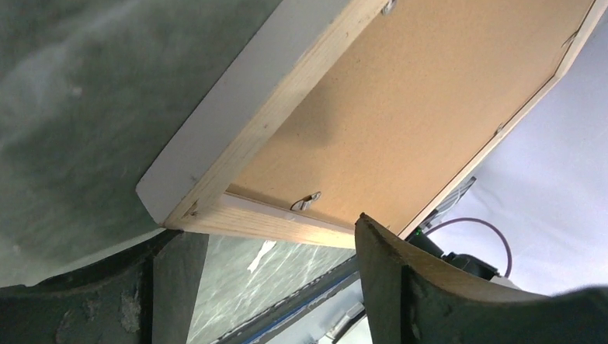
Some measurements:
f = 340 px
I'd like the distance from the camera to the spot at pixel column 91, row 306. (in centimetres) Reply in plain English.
The depth at the spot at pixel column 91, row 306 is 6.1 cm.

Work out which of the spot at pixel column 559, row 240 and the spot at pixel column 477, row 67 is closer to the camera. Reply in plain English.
Of the spot at pixel column 559, row 240 and the spot at pixel column 477, row 67, the shallower in depth is the spot at pixel column 477, row 67.

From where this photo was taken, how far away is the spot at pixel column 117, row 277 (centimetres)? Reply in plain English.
Looking through the camera, the spot at pixel column 117, row 277 is about 7.4 cm away.

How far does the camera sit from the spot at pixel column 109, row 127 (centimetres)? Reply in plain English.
The spot at pixel column 109, row 127 has a depth from the camera of 9.5 cm.

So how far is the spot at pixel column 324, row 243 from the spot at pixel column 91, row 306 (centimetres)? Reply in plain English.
As the crow flies, the spot at pixel column 324, row 243 to the spot at pixel column 91, row 306 is 19.4 cm.

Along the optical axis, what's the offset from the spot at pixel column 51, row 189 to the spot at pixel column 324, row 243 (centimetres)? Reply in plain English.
The depth of the spot at pixel column 324, row 243 exceeds that of the spot at pixel column 51, row 189 by 15.0 cm.

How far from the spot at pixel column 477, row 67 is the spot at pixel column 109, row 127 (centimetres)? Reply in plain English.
The spot at pixel column 477, row 67 lies at a distance from the spot at pixel column 109, row 127 of about 24.2 cm.

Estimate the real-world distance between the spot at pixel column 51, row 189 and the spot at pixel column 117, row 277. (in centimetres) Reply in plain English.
The direct distance between the spot at pixel column 51, row 189 and the spot at pixel column 117, row 277 works out to 4.3 cm.

